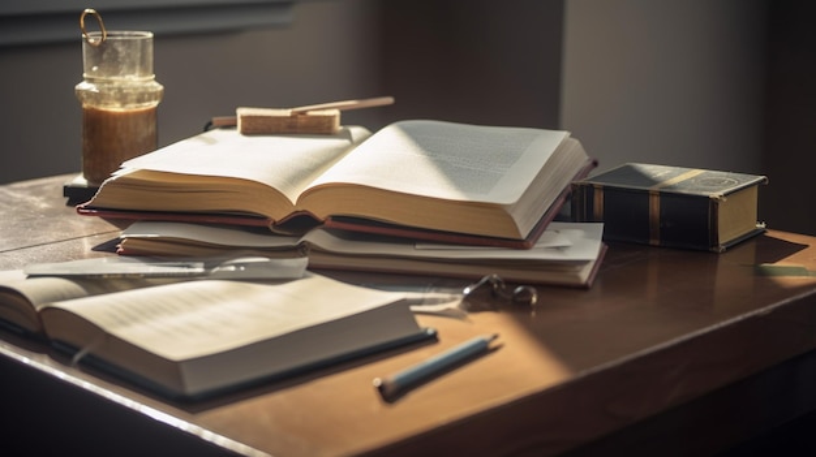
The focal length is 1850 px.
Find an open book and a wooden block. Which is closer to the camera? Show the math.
Open book: at (360, 182), depth ≈ 136.3 cm
Wooden block: at (287, 121), depth ≈ 166.7 cm
Compare the depths: 136.3 < 166.7
Answer: open book
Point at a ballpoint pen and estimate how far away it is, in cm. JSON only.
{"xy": [432, 367], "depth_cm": 113.8}
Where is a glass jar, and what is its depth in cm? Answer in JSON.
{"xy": [116, 100], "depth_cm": 164.1}
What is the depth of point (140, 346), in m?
1.12
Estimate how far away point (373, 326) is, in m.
1.19
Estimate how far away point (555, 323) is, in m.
1.24
